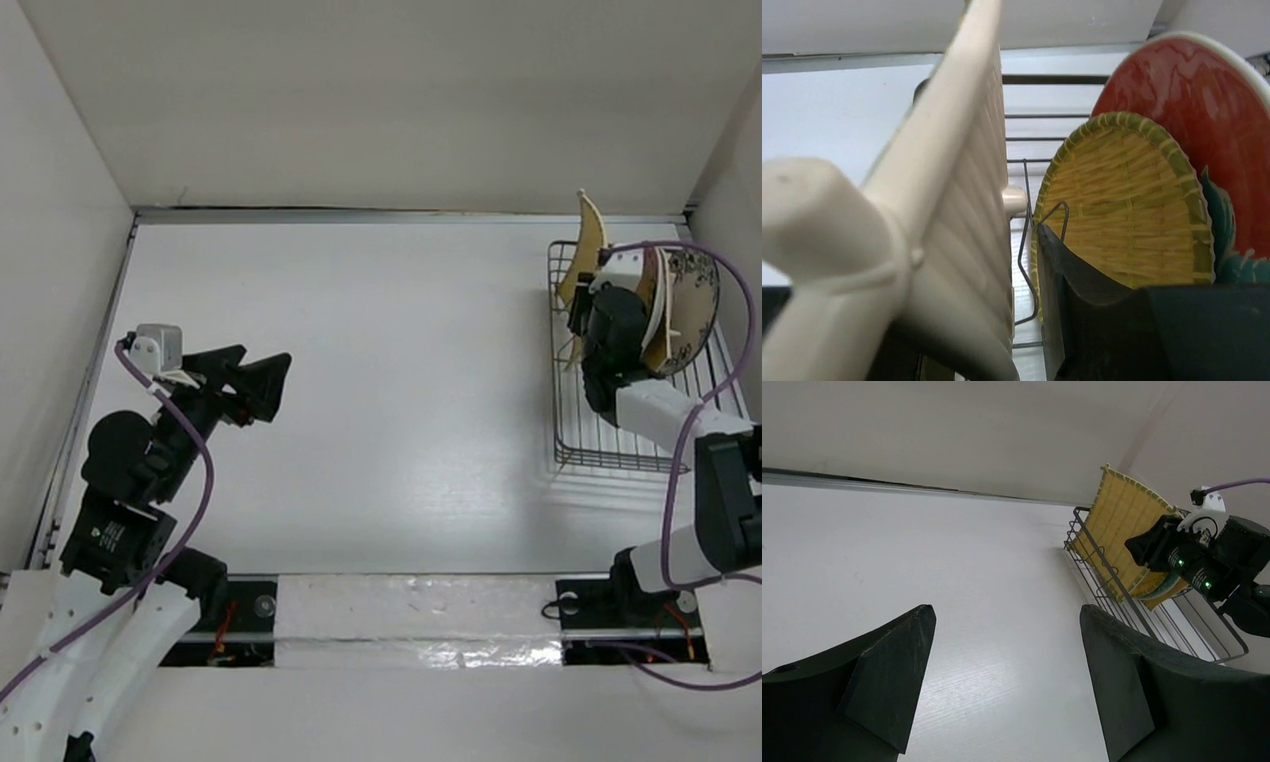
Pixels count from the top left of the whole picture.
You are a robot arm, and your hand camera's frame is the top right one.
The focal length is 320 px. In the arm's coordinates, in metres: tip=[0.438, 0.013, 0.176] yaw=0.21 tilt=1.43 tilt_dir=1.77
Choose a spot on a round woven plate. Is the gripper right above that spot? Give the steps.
Round woven plate: pixel (1123, 197)
Going straight down, the gripper lands at: (1000, 303)
Error right in the image ≈ 0.072 m
Error up in the image ≈ 0.037 m
Image right, in the arm's axes = (cos(yaw), sin(yaw)) = (cos(0.21), sin(0.21)) = (0.978, 0.208)
Image up, in the arm's axes = (-sin(yaw), cos(yaw)) = (-0.208, 0.978)
Move = error right · image right + error up · image up = 0.072 · (0.978, 0.208) + 0.037 · (-0.208, 0.978) = (0.063, 0.051) m
New position = tip + move = (0.438, 0.013) + (0.063, 0.051) = (0.501, 0.064) m
Distance to move = √(0.063² + 0.051²) = 0.081 m
Lined up (within 0.02 m)? 0.081 ≥ 0.02, so no
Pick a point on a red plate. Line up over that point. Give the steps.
Red plate: pixel (1191, 103)
Going straight down, the gripper lands at: (1000, 303)
Error right in the image ≈ 0.079 m
Error up in the image ≈ 0.043 m
Image right, in the arm's axes = (cos(yaw), sin(yaw)) = (cos(0.21), sin(0.21)) = (0.978, 0.208)
Image up, in the arm's axes = (-sin(yaw), cos(yaw)) = (-0.208, 0.978)
Move = error right · image right + error up · image up = 0.079 · (0.978, 0.208) + 0.043 · (-0.208, 0.978) = (0.068, 0.058) m
New position = tip + move = (0.438, 0.013) + (0.068, 0.058) = (0.506, 0.071) m
Distance to move = √(0.068² + 0.058²) = 0.089 m
Lined up before the move (within 0.02 m)? 0.089 ≥ 0.02, so no
